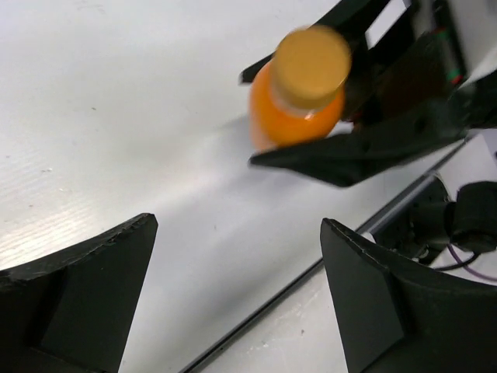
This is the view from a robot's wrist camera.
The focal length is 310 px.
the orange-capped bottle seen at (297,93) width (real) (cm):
6.0
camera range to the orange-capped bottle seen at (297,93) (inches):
6.2
